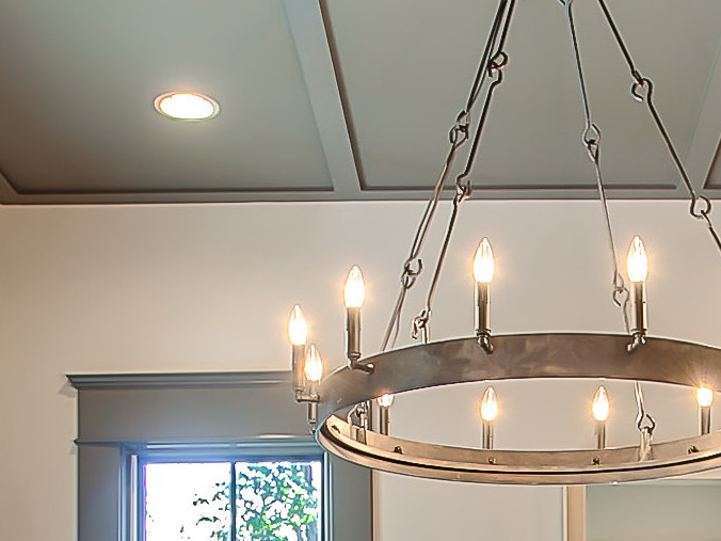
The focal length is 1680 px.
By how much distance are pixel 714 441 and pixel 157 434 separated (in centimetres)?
185

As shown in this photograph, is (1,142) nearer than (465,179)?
No

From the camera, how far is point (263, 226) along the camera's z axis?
4.10m

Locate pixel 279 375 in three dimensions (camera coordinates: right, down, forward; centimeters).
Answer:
(-19, 25, 399)

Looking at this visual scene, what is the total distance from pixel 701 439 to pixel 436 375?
23.3 inches

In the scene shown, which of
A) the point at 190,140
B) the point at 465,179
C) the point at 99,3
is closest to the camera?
the point at 465,179

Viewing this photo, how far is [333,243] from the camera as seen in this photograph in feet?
13.4

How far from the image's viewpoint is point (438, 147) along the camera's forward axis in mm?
3731

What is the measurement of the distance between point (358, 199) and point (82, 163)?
65 cm

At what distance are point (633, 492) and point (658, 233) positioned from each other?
2.23 meters

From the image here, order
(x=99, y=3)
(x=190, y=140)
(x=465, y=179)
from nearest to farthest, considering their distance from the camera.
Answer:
(x=465, y=179) < (x=99, y=3) < (x=190, y=140)

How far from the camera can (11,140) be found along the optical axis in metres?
3.75

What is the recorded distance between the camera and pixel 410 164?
3.86 m

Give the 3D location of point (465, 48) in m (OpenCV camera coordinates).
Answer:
(0.20, -0.42, 3.22)

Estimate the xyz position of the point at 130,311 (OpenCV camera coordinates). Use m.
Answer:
(-0.54, 0.10, 4.08)

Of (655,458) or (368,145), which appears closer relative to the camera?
(655,458)

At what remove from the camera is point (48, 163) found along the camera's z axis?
390 cm

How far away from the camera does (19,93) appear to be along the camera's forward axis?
3470 millimetres

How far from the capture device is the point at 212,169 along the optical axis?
12.9 feet

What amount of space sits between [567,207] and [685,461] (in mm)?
1645

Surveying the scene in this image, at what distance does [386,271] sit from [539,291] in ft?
1.21

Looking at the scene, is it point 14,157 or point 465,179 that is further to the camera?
point 14,157

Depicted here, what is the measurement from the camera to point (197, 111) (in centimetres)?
356
